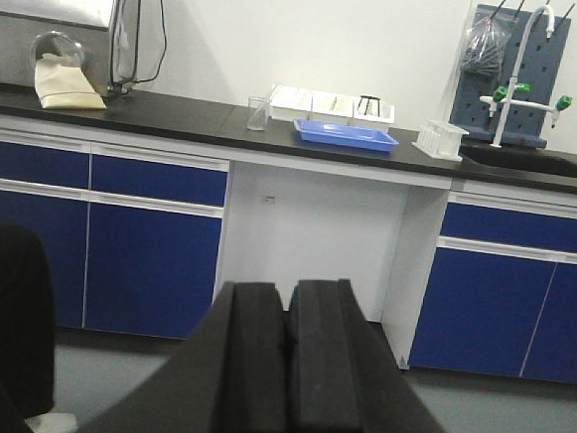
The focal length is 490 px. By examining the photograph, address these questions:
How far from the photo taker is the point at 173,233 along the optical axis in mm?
1478

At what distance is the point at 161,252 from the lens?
1.50 meters

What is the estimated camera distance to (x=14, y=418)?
2.525 ft

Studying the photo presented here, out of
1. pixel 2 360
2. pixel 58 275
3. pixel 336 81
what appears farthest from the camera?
pixel 336 81

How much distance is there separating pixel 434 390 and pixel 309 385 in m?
1.74

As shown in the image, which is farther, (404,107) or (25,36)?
(404,107)

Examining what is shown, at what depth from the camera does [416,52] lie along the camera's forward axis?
6.579ft

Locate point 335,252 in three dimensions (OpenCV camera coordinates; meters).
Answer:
(0.179, 0.140, 1.895)

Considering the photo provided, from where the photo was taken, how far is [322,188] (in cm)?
181.0

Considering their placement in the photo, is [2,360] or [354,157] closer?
[2,360]

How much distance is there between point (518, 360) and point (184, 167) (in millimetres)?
1259

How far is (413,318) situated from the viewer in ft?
5.36

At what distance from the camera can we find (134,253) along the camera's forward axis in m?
1.50

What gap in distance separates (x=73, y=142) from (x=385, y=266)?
119.9 centimetres

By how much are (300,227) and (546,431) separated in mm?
1018

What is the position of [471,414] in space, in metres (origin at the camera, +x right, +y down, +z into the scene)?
(0.569, 0.617, 1.571)

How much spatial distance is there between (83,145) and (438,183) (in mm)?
1030

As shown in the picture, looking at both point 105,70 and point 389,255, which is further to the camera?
point 389,255

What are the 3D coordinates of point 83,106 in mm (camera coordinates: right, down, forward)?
(-605, -324, 1423)

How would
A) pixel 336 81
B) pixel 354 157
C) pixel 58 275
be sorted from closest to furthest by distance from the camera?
1. pixel 354 157
2. pixel 58 275
3. pixel 336 81

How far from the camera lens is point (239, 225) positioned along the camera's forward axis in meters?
1.85

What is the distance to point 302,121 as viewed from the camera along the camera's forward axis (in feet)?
5.65
